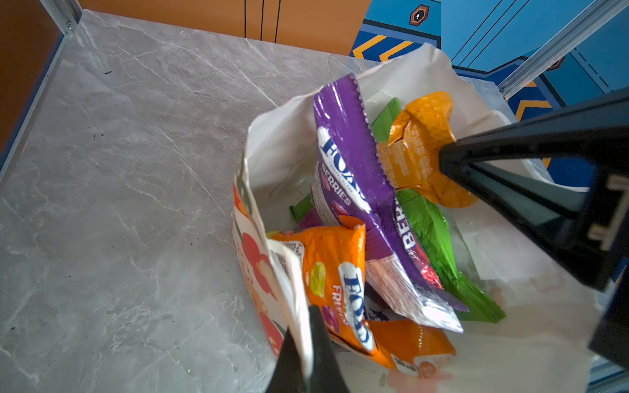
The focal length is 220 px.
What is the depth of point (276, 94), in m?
0.47
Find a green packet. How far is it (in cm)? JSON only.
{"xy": [429, 224], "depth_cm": 16.6}
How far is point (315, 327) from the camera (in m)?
0.08
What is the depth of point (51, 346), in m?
0.24
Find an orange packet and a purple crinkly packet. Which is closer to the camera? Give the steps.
Orange packet: at (420, 134), depth ≈ 13.4 cm
Purple crinkly packet: at (352, 190), depth ≈ 10.4 cm
Compare the depths: 10.4 < 13.4
Closer to the camera: purple crinkly packet
